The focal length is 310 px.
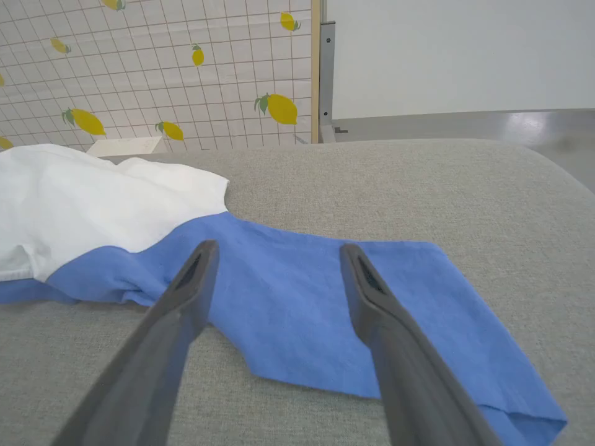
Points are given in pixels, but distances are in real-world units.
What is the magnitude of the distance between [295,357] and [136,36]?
2.791ft

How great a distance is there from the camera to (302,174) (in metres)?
0.353

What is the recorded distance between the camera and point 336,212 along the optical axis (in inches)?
11.70

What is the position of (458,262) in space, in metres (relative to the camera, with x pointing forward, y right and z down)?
(0.258, 0.130, 0.032)

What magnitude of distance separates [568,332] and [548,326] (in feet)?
0.041

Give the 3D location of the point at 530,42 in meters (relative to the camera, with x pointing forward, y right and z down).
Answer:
(0.899, 0.664, -0.516)

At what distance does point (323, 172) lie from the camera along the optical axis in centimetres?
35.5

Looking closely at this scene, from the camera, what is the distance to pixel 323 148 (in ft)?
1.329

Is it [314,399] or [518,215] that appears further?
[518,215]

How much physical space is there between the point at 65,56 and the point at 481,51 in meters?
1.158

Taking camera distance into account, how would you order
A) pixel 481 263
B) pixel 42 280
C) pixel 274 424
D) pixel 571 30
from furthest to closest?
pixel 571 30, pixel 481 263, pixel 42 280, pixel 274 424

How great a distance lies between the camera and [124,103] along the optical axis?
0.820m

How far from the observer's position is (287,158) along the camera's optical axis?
1.263 ft

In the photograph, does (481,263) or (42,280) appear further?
(481,263)

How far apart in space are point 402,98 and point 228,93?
56.1cm

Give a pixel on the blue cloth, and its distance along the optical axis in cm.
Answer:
[275,292], 21.5 cm

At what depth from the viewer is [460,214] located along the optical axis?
0.301m

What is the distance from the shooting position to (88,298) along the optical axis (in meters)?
0.201

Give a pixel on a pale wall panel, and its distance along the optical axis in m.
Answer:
[491, 56], 0.926 m
